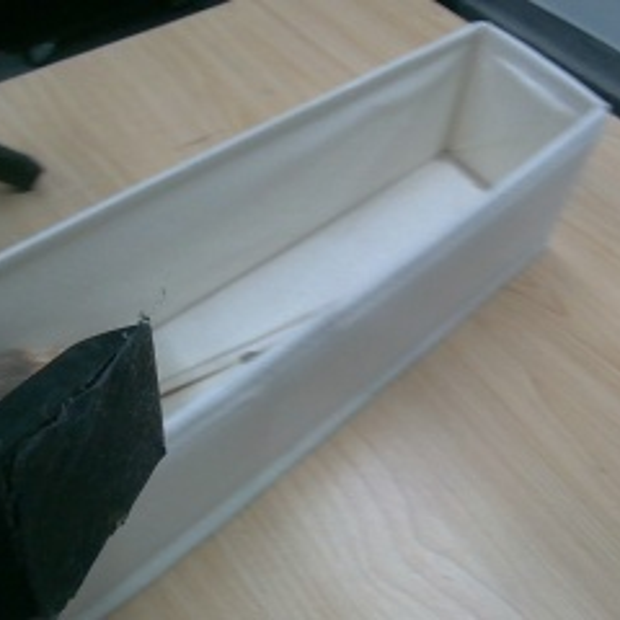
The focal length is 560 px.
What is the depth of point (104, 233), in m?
0.24
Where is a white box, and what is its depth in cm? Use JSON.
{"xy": [311, 249], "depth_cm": 34.2}
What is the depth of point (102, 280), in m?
0.26
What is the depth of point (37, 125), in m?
0.41
